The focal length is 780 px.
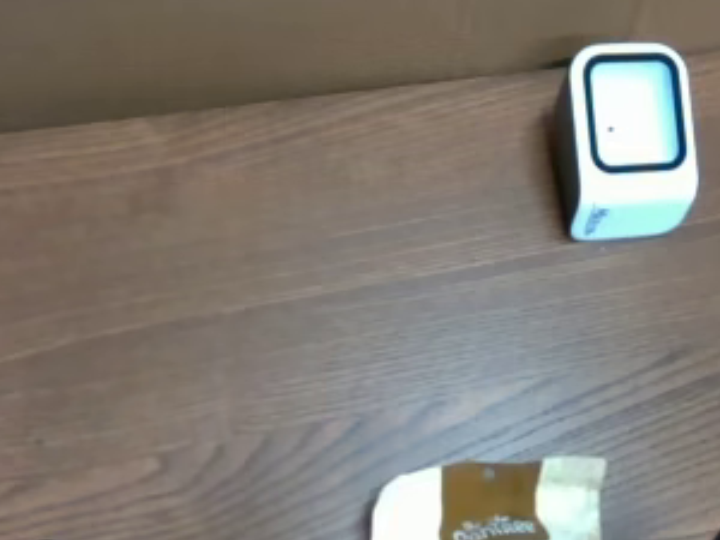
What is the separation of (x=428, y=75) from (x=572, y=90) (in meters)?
0.140

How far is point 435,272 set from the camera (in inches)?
22.53

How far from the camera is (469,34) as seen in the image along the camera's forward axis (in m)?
0.601

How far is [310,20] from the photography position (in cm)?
56.8

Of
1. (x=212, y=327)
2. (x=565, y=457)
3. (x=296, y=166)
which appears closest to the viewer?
(x=565, y=457)

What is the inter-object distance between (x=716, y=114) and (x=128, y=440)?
52.2 centimetres

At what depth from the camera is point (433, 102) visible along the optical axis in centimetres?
63.1

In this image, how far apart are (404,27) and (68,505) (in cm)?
39.5

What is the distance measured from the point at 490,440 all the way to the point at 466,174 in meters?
0.208

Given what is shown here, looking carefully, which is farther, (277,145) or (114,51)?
(277,145)

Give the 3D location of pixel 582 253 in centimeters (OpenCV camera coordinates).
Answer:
(17.0, -1.3, 57.8)

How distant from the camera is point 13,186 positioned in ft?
1.957

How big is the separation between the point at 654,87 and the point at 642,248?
0.122 meters

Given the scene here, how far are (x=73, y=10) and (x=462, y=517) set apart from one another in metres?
0.409

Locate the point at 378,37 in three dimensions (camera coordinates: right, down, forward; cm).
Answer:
(1.6, -17.2, 59.1)

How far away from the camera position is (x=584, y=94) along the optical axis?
1.758 ft

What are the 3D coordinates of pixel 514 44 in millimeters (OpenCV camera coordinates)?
(124, -179, 617)

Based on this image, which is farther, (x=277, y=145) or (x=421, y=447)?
(x=277, y=145)

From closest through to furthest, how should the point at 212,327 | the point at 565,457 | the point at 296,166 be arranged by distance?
the point at 565,457 < the point at 212,327 < the point at 296,166

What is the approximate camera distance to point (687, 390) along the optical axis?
0.535 m

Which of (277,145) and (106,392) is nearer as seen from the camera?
(106,392)

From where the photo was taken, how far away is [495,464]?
516 mm

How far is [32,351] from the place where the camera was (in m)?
0.548
